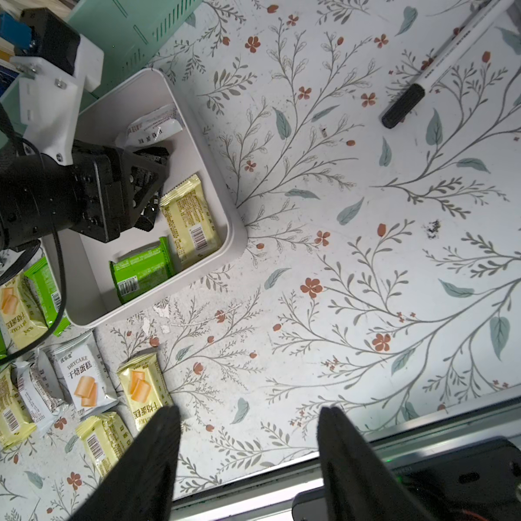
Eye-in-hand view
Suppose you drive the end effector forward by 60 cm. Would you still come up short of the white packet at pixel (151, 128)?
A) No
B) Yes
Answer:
A
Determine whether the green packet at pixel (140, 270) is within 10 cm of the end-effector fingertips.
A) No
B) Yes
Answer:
A
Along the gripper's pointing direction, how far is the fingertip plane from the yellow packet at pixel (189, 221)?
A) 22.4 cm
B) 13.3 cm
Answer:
A
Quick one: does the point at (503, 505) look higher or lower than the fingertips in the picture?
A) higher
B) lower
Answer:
B
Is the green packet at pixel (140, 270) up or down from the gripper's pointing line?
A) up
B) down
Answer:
B
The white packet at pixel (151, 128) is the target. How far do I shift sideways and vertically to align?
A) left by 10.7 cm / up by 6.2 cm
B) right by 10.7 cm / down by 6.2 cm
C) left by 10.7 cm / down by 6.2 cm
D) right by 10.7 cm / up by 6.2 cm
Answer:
A
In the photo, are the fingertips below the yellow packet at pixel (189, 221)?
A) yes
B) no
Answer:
A
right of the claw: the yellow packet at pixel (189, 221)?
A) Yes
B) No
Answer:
B
